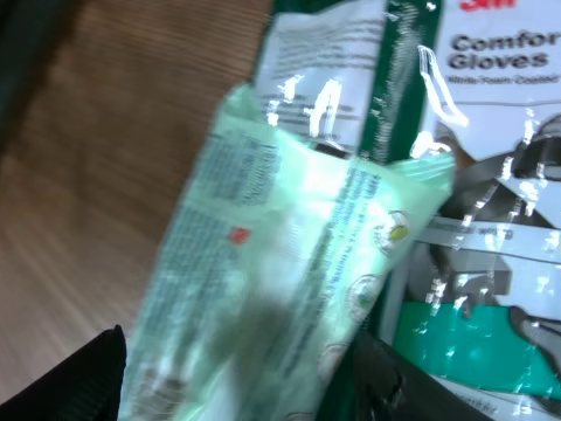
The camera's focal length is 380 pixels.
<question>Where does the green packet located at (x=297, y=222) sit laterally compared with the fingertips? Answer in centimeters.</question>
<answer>right 1.7</answer>
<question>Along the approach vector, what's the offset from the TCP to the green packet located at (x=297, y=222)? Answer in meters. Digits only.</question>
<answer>0.026</answer>
